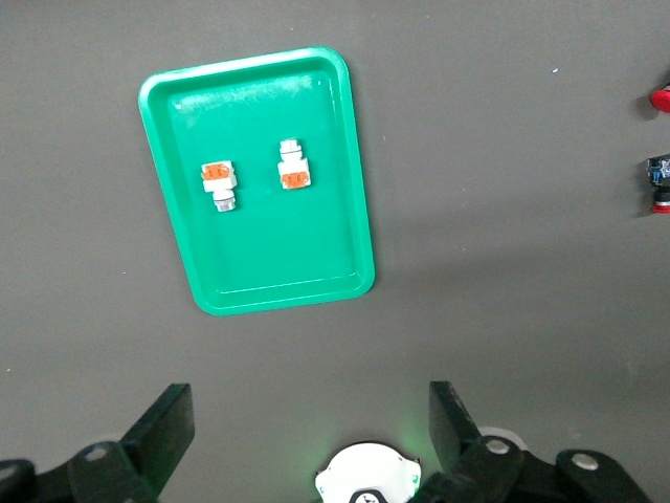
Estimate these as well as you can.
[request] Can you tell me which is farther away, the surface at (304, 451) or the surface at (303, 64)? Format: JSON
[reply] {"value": "surface at (304, 451)"}
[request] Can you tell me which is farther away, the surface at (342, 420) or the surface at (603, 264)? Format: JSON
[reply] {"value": "surface at (342, 420)"}
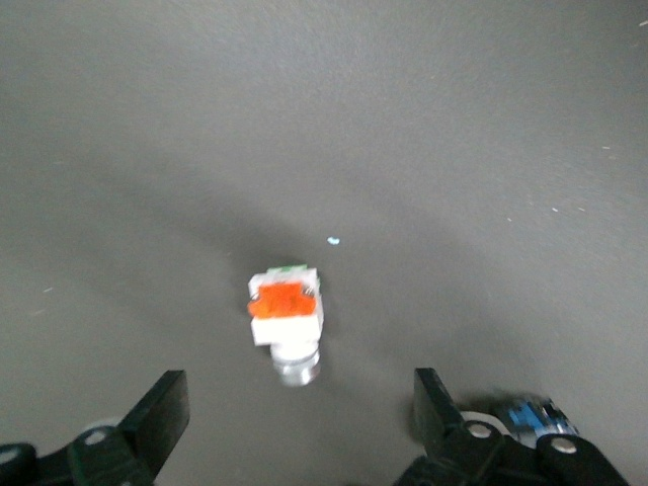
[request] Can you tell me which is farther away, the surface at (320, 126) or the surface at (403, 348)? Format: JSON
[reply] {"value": "surface at (403, 348)"}
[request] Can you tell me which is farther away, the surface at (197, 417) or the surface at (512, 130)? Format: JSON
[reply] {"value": "surface at (197, 417)"}
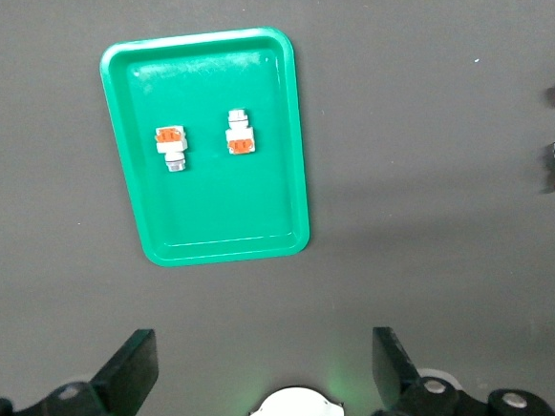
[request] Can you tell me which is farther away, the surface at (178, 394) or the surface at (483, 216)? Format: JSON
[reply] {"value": "surface at (178, 394)"}
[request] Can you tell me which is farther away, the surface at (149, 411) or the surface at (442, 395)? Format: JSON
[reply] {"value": "surface at (149, 411)"}
